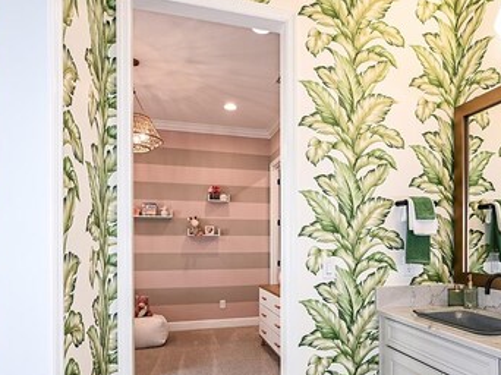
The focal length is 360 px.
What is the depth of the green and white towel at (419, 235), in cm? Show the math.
Opposite edges: (422, 196), (419, 264)
Real size ≈ 40.0 cm
Size in the image = √((422 - 419)² + (264 - 196)²) = 68 px
Distance from the camera = focal length · real size / size in the image = 360 · 40.0 / 68 = 211.8 cm
